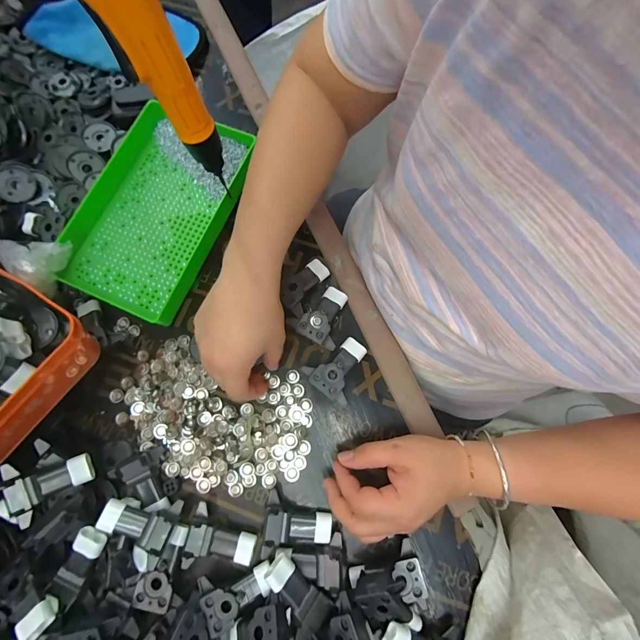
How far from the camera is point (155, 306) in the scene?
37.1 cm

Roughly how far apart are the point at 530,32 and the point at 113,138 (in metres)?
0.457

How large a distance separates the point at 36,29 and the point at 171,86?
40.6 centimetres

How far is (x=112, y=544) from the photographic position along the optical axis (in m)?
0.303

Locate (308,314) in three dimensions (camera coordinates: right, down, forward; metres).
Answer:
(-0.012, -0.005, 0.349)

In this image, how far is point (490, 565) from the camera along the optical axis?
0.310 m

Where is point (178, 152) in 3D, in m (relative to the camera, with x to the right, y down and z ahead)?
(-0.173, -0.205, 0.406)

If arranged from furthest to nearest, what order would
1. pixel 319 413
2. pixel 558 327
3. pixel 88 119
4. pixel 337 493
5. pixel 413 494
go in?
1. pixel 88 119
2. pixel 319 413
3. pixel 337 493
4. pixel 413 494
5. pixel 558 327

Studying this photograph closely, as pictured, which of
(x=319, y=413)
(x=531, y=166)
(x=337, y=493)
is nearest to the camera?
(x=531, y=166)

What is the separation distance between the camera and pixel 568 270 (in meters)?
0.199

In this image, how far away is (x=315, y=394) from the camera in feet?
1.168

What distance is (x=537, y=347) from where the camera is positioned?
0.782 ft

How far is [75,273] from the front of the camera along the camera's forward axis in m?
0.377

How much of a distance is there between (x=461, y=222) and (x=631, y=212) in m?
0.091

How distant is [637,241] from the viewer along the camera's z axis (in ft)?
0.566

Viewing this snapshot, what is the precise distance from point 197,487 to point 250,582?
99 millimetres

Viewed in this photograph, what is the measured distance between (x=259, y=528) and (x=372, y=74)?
416 millimetres

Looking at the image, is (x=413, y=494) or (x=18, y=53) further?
(x=18, y=53)

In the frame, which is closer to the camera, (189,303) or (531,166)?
(531,166)

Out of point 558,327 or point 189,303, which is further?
point 189,303

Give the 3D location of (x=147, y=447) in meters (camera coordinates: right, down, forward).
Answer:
(-0.180, 0.133, 0.346)

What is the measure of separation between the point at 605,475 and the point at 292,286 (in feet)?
1.051

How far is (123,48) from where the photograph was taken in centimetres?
20.4
